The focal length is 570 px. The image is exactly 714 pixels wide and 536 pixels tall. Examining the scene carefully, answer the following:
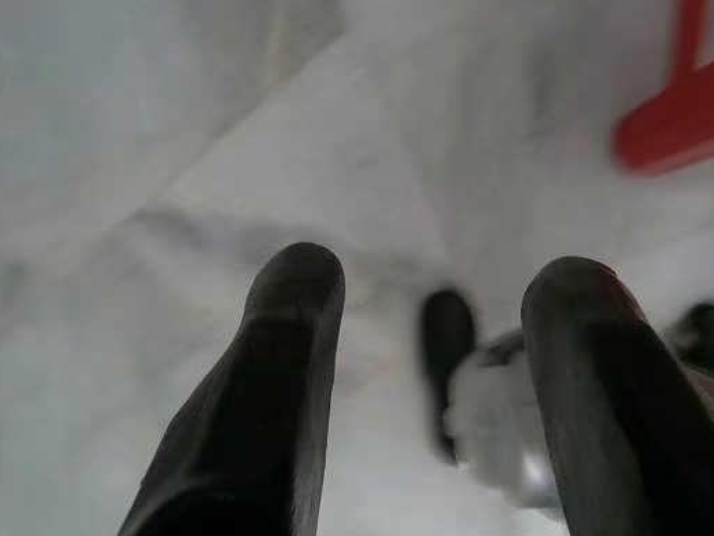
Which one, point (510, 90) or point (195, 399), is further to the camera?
point (510, 90)

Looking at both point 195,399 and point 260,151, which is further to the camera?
point 260,151

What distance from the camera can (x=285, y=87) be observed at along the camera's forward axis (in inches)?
24.88

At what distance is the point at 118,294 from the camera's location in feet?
2.155

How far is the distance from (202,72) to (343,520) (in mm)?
545

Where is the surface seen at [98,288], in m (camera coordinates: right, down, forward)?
(-0.297, 0.023, 0.658)

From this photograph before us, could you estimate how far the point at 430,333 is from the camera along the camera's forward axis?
0.632m

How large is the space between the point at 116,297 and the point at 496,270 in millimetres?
441

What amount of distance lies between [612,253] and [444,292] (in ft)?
0.674

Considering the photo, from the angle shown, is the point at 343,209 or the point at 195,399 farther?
the point at 343,209

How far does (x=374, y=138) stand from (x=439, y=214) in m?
0.114

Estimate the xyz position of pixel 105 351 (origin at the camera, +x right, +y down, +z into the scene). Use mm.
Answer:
(-291, 97, 663)

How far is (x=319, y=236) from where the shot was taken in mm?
642

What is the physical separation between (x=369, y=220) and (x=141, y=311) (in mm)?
283

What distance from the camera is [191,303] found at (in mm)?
654

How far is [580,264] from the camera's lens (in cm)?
10.2

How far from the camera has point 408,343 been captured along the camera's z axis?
64.8cm

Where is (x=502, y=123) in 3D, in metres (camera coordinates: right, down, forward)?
(0.167, -0.166, 0.628)

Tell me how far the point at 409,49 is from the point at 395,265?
0.248 metres

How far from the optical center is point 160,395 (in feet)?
2.176

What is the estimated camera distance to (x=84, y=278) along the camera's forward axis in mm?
658
